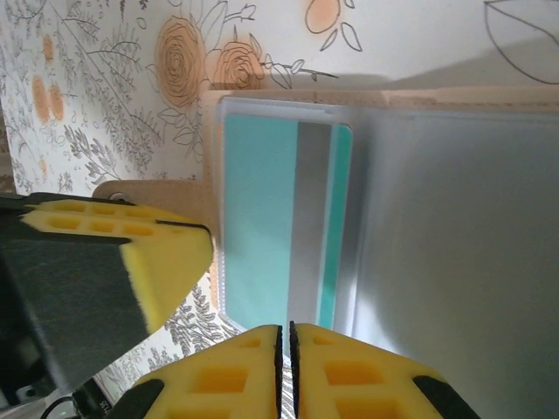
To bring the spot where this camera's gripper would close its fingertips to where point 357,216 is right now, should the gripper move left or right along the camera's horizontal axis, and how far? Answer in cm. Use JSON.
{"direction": "right", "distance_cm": 2.1}

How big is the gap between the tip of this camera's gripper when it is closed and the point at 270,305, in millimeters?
39

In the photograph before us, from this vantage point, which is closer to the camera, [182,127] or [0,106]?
[182,127]

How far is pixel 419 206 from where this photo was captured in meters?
0.089

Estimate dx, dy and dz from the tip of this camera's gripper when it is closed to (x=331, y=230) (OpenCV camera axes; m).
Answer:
(0.014, -0.029, 0.012)

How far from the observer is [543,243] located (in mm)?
73

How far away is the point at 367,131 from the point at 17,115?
40.6cm

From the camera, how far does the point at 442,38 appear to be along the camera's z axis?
8.4 centimetres

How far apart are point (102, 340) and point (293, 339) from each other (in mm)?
70

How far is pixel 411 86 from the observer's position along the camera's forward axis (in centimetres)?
9.1

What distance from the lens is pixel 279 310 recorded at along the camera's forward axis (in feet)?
0.423

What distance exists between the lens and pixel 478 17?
7.8 cm

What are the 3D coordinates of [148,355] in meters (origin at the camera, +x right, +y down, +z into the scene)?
(-0.100, 0.110, 0.253)

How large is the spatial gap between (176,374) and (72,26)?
0.247 metres

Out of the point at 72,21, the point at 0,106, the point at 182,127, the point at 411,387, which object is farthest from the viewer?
the point at 0,106

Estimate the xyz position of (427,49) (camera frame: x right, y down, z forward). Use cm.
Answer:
(3.7, -4.1, 8.7)

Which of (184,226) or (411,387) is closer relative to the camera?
(411,387)

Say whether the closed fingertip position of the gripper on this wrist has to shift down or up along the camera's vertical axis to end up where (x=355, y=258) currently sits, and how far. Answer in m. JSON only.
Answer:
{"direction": "up", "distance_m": 0.020}

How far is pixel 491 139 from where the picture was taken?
76 mm

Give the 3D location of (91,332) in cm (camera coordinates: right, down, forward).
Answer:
(-6.2, 4.0, 11.0)

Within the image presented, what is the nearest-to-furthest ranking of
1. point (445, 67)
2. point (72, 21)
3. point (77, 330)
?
1. point (445, 67)
2. point (77, 330)
3. point (72, 21)

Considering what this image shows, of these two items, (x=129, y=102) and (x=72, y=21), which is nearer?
(x=129, y=102)

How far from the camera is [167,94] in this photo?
16.7 centimetres

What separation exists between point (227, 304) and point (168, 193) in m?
0.059

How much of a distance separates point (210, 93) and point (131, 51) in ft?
0.236

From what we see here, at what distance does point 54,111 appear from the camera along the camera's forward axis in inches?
10.92

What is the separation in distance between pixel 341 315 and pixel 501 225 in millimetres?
55
